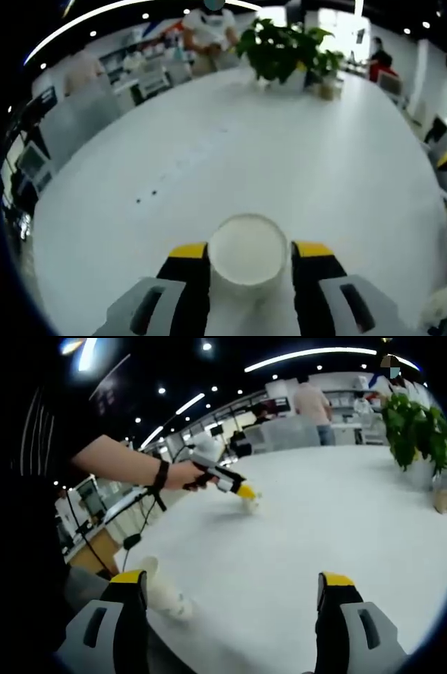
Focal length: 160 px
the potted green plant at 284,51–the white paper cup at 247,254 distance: 52.2 cm.
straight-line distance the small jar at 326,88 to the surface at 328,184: 45.0 cm.
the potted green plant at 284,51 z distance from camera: 37.2 cm.
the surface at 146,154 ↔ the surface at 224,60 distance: 100.2 cm.
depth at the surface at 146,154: 35.2 cm.
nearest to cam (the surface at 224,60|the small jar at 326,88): The small jar at 326,88.
